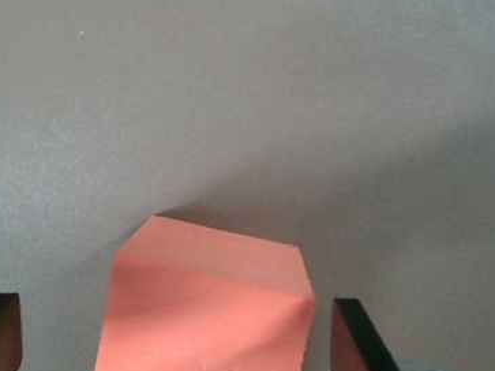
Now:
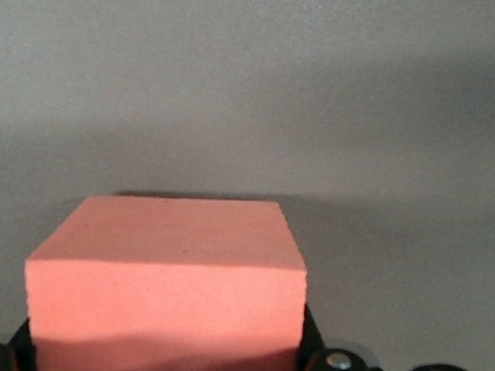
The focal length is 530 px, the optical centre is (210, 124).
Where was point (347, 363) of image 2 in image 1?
on the gripper
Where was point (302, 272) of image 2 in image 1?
moved
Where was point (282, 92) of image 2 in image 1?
out of view
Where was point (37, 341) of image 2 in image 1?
on the gripper
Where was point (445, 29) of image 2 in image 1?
out of view
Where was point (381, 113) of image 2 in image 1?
out of view
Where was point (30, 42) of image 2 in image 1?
out of view
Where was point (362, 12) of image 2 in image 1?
out of view
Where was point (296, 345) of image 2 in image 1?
on the gripper
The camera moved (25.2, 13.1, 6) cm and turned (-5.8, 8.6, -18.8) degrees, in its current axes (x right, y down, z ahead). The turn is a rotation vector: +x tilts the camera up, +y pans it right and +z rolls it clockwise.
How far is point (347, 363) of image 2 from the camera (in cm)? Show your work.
Match in image 1: it moves with the camera, so can't triangulate
Depth by eye: about 11.2 cm
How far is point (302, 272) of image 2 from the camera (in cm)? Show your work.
Match in image 1: it moved, so can't triangulate
Depth by eye: about 11.4 cm
